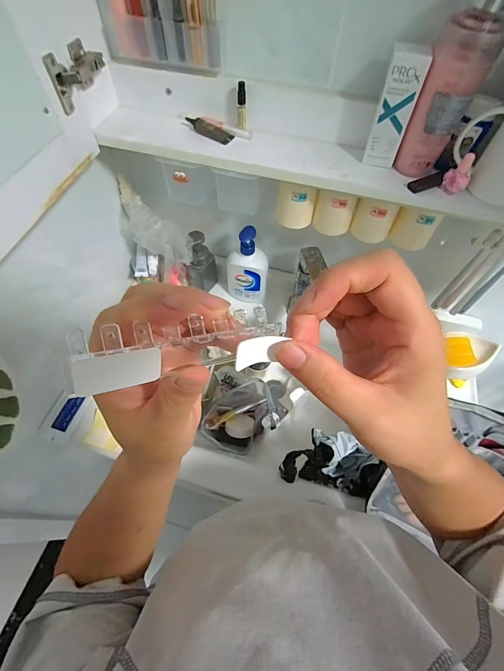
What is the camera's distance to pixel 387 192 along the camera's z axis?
1.401 ft

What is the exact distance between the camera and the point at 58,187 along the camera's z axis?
0.423m

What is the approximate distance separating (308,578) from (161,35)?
0.641 metres

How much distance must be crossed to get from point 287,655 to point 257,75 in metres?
0.610

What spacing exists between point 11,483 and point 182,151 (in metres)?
0.680

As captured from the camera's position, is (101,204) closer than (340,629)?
No

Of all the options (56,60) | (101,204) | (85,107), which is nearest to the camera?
(56,60)

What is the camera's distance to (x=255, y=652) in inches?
7.33

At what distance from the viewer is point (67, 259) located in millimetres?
567

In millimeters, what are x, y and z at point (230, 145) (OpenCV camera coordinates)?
(-32, -285, 472)

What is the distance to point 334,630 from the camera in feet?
0.676

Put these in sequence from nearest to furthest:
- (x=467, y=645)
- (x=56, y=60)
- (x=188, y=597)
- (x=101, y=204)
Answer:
(x=467, y=645) → (x=188, y=597) → (x=56, y=60) → (x=101, y=204)

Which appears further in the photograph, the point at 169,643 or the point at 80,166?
the point at 80,166

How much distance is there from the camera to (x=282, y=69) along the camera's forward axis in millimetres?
432

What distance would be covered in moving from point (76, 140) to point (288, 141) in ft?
0.998

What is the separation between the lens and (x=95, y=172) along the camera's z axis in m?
0.561

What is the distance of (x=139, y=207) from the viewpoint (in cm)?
60.1

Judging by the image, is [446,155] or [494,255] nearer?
[446,155]

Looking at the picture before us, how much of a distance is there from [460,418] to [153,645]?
44.2 centimetres

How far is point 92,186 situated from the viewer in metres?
0.566

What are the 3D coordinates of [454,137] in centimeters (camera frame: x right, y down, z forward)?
(26.5, -26.0, 41.2)

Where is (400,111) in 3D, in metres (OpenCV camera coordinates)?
(0.186, -0.281, 0.395)

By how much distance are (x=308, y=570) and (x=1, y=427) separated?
1.528 ft
